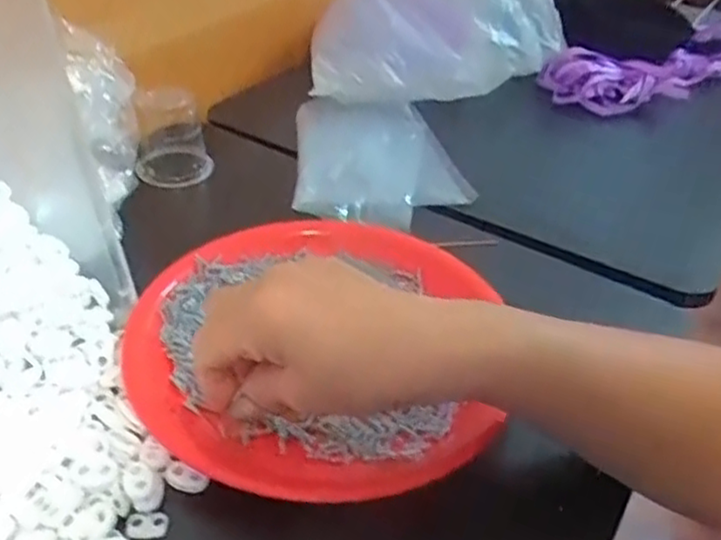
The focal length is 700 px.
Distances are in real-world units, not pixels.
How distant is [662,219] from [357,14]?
0.636 m

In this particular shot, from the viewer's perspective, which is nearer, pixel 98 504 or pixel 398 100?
pixel 98 504

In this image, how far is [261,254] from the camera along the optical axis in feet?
1.617

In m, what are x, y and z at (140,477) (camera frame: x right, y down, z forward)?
(-0.108, 0.102, 0.345)

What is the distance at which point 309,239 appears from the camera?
0.504 metres

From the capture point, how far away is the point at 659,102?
79.1cm

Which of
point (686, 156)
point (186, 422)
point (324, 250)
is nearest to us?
point (186, 422)

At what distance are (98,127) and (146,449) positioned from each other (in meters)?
0.232

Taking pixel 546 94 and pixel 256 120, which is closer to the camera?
pixel 256 120

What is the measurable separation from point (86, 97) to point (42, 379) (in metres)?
0.194

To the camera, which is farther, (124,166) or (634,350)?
(124,166)

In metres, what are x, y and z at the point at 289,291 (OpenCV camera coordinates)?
(-0.031, 0.009, 0.308)

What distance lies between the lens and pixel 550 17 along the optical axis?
2.511ft

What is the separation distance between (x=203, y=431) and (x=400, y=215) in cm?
26.0

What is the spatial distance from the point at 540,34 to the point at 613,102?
0.369 ft

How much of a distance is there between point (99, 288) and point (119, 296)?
18 millimetres

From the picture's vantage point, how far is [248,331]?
308 mm

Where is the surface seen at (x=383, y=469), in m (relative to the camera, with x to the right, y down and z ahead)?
(0.012, 0.103, 0.363)

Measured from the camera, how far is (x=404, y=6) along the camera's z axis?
2.288ft

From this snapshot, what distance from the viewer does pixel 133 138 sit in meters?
0.527

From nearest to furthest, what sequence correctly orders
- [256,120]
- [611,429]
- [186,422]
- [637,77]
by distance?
[611,429] → [186,422] → [256,120] → [637,77]

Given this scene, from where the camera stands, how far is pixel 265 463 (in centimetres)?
36.6

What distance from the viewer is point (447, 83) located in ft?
2.386
